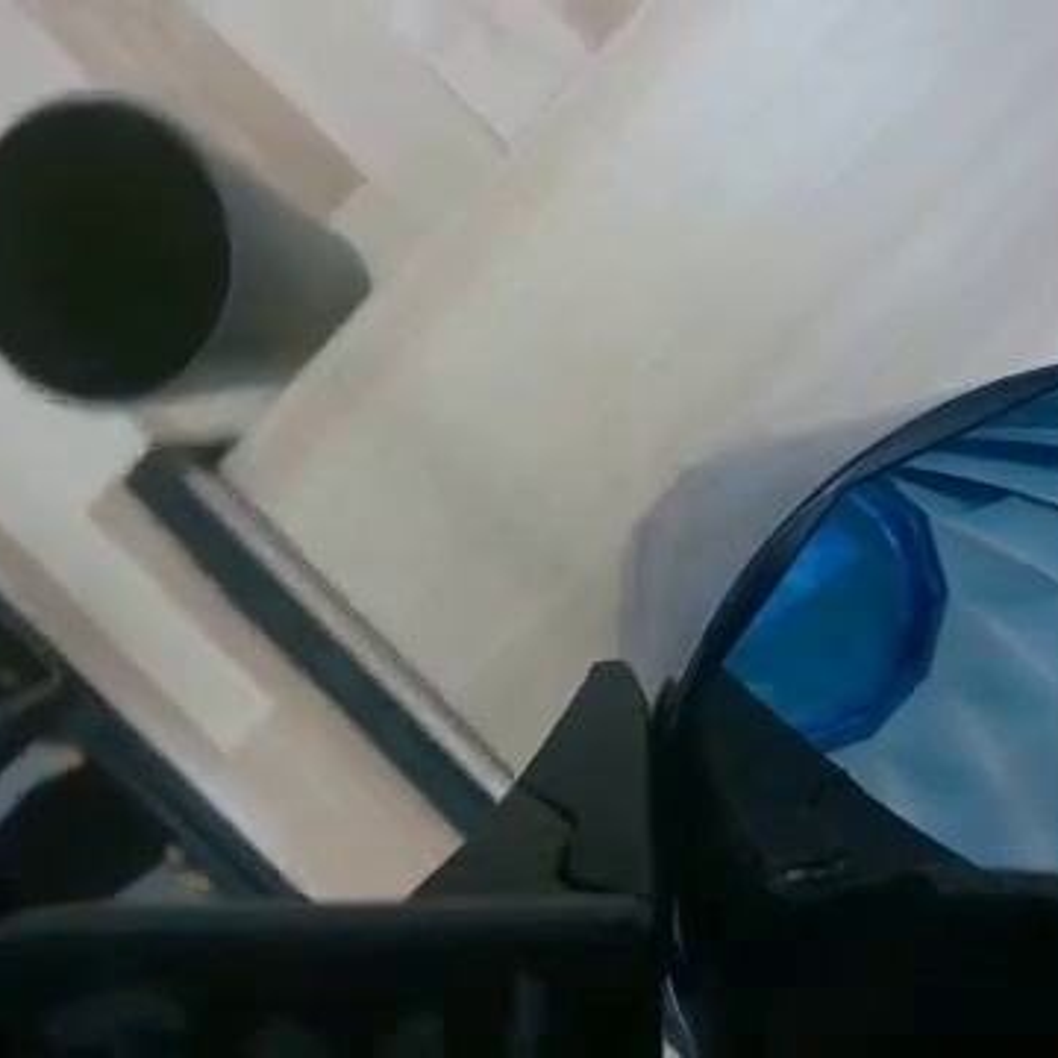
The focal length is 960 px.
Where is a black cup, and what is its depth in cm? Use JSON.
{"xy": [157, 283], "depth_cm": 23.9}
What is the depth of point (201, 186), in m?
0.230
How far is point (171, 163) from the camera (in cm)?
23.0
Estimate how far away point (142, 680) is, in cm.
39.7
